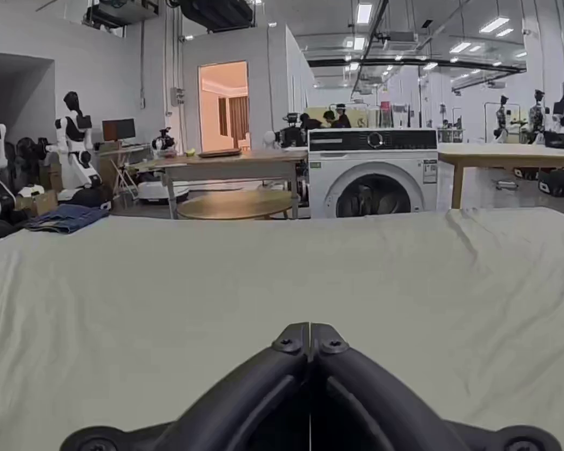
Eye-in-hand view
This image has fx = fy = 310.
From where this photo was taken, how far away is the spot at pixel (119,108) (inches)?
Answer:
205.6
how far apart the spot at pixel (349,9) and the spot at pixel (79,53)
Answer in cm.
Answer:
687.5
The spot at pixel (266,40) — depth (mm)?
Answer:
5616
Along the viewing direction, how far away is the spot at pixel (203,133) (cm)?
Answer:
648.2
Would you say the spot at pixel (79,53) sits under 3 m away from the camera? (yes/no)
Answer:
no
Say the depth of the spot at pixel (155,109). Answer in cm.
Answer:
563.2
